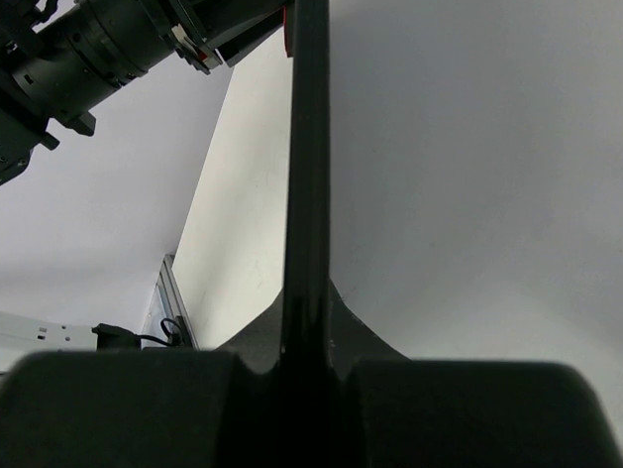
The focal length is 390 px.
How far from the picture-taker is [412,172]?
0.288 m

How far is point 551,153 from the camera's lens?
20.7 centimetres

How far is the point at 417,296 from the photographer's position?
26.3 centimetres

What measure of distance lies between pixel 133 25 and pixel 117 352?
0.943ft

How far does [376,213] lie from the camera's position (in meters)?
0.312

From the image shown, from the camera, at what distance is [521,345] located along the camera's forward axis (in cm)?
20.0

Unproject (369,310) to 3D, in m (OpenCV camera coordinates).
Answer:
(0.045, 0.059, 0.297)

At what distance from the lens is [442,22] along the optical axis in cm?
29.2

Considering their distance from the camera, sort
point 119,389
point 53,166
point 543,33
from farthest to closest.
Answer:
1. point 53,166
2. point 543,33
3. point 119,389

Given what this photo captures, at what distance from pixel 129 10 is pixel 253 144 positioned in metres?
0.305

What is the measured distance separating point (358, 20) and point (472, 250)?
10.95 inches

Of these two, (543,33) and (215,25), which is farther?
(215,25)

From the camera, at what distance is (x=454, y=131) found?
0.864 ft

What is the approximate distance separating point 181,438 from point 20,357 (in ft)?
1.664

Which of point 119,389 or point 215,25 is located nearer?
point 119,389

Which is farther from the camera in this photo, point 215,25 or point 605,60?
point 215,25

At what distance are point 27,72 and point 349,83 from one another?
0.860 ft

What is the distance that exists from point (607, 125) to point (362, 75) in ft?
0.737

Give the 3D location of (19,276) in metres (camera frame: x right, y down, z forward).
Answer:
(-0.545, 0.079, 0.712)

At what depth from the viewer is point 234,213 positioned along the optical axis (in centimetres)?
56.5

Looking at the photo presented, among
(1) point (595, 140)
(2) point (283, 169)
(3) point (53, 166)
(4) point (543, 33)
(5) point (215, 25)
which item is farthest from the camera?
(3) point (53, 166)

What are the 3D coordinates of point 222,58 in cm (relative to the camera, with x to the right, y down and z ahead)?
(-6.9, -13.6, 29.8)

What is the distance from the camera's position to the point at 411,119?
0.300 m
